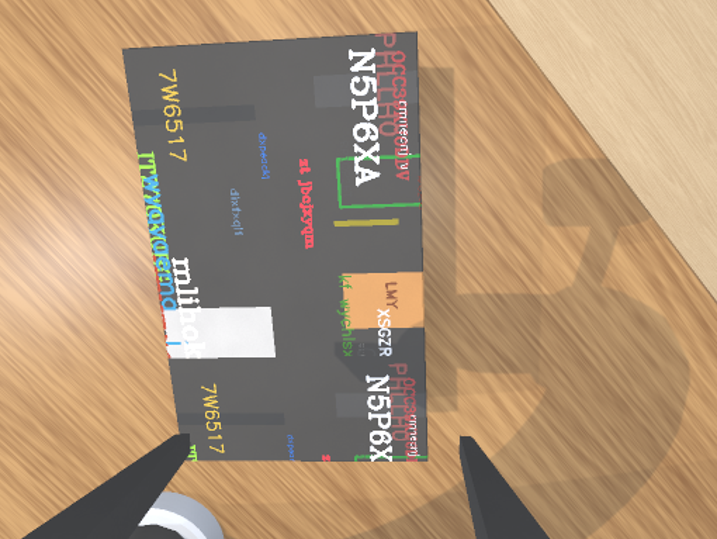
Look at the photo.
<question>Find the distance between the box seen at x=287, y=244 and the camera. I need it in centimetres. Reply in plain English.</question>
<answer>The estimated depth of the box seen at x=287, y=244 from the camera is 22.4 centimeters.</answer>
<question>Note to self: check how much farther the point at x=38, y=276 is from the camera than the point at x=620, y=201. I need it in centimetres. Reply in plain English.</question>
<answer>Taking the point at x=620, y=201 as the reference, the point at x=38, y=276 is farther away by 7.0 centimeters.</answer>
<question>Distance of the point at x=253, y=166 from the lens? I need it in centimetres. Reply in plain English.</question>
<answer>The point at x=253, y=166 is at a depth of 21.7 centimeters.</answer>
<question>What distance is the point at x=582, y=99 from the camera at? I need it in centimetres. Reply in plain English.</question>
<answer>The point at x=582, y=99 lies at roughly 99.4 centimeters from the camera.</answer>
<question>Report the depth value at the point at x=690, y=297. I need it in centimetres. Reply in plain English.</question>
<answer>The range from the camera to the point at x=690, y=297 is 26.7 centimeters.</answer>
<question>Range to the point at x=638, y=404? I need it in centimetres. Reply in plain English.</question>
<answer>The depth of the point at x=638, y=404 is 28.8 centimeters.</answer>
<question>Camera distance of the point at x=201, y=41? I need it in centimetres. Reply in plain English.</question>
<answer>The z-distance from the camera to the point at x=201, y=41 is 27.4 centimeters.</answer>
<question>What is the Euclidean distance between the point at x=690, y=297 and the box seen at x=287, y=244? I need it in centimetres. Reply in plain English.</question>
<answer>The 3D distance between the point at x=690, y=297 and the box seen at x=287, y=244 comes to 26.7 centimeters.</answer>
